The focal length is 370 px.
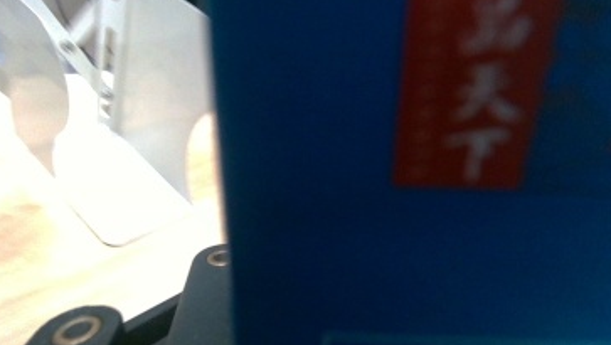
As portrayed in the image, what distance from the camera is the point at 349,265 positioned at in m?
0.041

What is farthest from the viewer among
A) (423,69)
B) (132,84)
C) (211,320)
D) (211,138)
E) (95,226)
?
(211,138)

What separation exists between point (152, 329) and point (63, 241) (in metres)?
0.263

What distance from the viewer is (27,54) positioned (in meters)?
0.249

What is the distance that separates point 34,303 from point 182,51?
0.694 ft

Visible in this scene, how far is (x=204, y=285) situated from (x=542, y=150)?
6.2 cm

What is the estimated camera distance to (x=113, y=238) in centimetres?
29.8

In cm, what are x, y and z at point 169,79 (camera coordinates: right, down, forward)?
(-11.9, -8.1, 32.0)

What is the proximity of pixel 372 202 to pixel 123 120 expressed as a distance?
0.398m

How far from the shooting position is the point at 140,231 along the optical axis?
312 mm

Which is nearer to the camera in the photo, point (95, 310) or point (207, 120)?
point (95, 310)

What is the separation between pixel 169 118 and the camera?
336mm

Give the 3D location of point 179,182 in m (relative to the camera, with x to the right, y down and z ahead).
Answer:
(-0.123, 0.010, 0.356)

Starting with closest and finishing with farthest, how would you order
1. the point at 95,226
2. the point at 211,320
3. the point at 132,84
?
the point at 211,320 < the point at 95,226 < the point at 132,84

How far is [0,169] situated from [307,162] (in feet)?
1.229

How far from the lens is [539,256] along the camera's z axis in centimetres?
3.9

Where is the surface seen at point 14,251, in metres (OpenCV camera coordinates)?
(-0.210, 0.057, 0.262)

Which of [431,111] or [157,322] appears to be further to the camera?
[157,322]

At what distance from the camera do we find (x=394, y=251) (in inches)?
1.59

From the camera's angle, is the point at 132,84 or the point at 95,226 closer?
the point at 95,226

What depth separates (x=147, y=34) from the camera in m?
0.321

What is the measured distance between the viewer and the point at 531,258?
0.039 meters

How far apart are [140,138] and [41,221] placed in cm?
11.8
